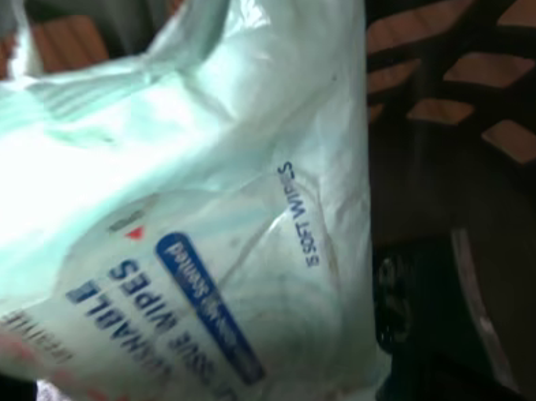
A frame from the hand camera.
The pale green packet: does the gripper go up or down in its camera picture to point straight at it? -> up
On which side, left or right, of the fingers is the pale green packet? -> left
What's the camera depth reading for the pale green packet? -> approx. 5.7 cm
